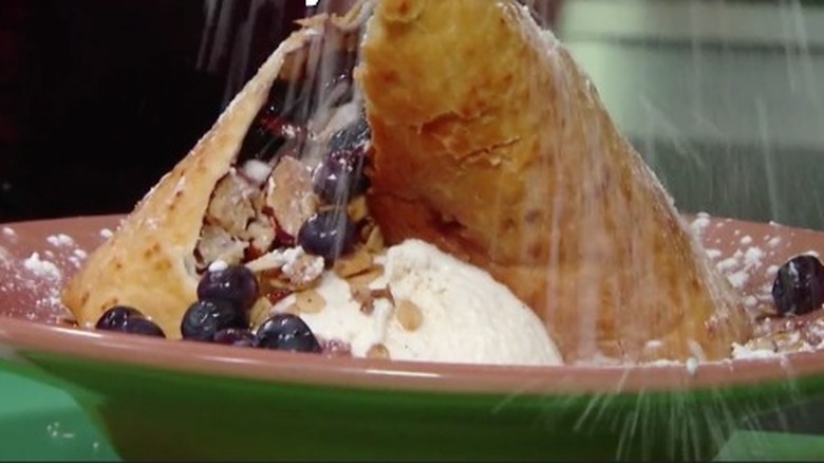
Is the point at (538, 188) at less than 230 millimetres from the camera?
nope
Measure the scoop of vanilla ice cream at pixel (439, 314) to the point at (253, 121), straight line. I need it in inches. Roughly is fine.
About 3 inches.
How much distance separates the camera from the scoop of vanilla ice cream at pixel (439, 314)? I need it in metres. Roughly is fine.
Somewhere near 0.55 metres.
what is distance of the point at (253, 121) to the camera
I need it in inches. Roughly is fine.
Maybe 23 inches.
